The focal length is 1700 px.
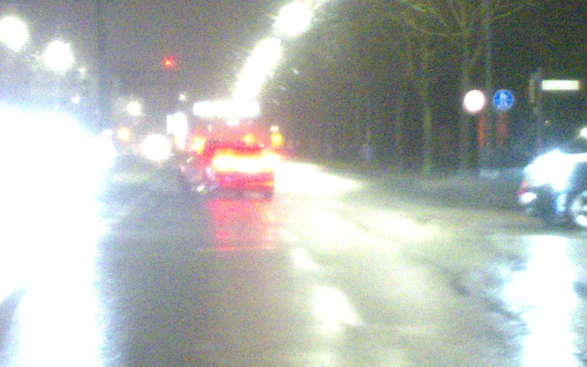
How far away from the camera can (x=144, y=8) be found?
41.9 m

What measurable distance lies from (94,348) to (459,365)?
9.10 feet

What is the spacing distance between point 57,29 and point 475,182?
16563mm

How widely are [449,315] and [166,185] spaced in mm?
27443

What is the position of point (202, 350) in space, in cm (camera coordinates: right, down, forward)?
(-68, 124, 1275)

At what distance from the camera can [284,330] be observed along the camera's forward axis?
46.0 feet

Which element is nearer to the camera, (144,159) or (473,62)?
(144,159)

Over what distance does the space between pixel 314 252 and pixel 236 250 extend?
134cm

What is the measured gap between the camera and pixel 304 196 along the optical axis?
44.3 meters

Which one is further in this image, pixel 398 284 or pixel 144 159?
pixel 144 159

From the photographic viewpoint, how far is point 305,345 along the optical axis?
13145 mm

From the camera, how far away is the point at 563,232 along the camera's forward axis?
2762 centimetres

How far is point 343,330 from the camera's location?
1402 cm

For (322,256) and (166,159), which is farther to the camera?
(166,159)

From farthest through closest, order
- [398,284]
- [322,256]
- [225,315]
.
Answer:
[322,256]
[398,284]
[225,315]

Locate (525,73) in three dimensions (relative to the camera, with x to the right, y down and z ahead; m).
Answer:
(7.17, -3.37, 52.81)

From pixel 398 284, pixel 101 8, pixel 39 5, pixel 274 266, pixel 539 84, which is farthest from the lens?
pixel 539 84

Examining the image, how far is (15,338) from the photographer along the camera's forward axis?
43.9 feet

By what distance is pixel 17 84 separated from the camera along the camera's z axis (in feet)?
137

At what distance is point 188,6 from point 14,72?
4596 mm

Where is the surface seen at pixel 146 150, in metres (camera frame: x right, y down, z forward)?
(-3.65, -0.81, 42.28)

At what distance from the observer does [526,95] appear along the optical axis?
173 feet

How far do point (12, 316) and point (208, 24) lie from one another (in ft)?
90.9
